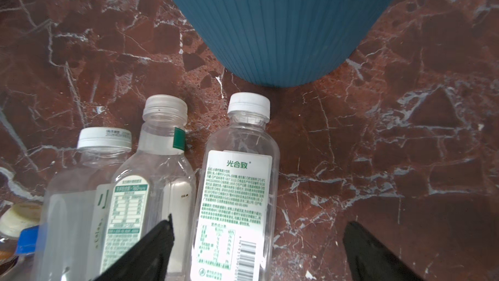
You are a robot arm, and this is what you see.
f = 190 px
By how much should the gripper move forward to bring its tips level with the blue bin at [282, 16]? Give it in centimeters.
5.1
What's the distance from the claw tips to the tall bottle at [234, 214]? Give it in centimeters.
5.8
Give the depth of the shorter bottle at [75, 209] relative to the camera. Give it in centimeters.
14.1
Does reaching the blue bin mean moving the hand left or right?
right
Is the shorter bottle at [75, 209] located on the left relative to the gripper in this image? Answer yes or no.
Yes
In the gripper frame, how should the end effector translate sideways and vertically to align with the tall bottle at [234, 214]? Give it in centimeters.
left 1.5, down 3.9
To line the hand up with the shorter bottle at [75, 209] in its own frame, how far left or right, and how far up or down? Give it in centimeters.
left 13.6, down 3.1
